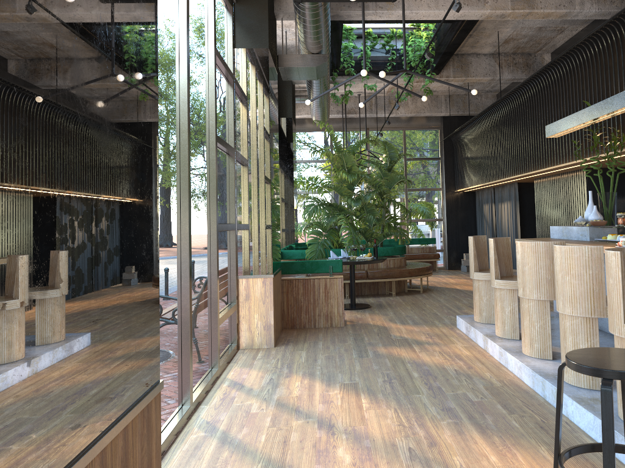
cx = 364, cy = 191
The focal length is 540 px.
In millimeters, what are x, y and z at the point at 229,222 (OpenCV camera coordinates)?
(-1436, 343, 5792)

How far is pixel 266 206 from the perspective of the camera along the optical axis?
5.89m

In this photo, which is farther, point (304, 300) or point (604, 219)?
point (304, 300)

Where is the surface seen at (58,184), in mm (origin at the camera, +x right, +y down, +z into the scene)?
(-699, -13, 1241)

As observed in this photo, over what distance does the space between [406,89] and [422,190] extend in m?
8.65

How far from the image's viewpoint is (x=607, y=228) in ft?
17.6

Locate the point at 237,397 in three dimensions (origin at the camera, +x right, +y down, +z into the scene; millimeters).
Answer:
(-978, 1595, 4183)

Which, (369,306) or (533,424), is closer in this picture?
(533,424)

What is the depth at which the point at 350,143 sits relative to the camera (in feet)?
46.9

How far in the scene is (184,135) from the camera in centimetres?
390

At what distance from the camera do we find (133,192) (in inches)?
67.8

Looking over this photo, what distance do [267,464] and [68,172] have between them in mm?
2317

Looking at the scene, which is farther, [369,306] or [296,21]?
[369,306]

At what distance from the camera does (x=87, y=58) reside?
4.62ft

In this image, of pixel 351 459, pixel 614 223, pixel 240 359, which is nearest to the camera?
pixel 351 459

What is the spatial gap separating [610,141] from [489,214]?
7.00 m

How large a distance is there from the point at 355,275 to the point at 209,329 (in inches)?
186

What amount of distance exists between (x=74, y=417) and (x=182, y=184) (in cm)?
273

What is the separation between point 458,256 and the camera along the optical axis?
46.2 ft

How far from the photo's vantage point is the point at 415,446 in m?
3.17

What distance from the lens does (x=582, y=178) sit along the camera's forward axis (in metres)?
8.22

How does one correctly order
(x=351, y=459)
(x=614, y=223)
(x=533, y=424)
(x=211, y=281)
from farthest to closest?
1. (x=614, y=223)
2. (x=211, y=281)
3. (x=533, y=424)
4. (x=351, y=459)

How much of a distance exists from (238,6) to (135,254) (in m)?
4.88
